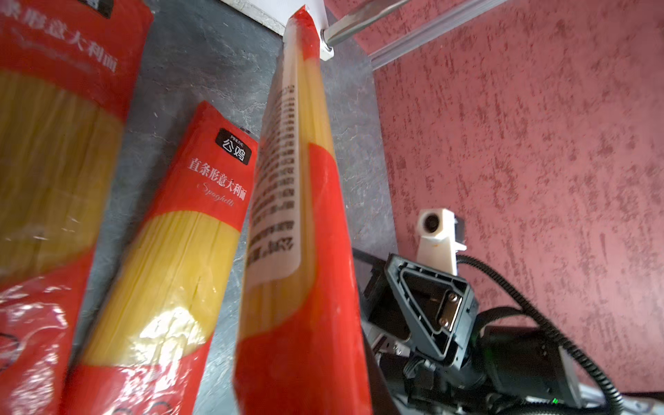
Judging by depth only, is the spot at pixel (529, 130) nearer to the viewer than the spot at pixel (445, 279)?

nope

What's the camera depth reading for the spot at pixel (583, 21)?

525 mm

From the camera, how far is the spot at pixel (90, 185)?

156 mm

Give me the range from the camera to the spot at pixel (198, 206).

209 mm

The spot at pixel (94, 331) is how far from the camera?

155 mm

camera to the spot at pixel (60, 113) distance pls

145 mm

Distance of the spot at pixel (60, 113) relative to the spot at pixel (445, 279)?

295 mm

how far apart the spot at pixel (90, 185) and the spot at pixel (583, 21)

901 mm

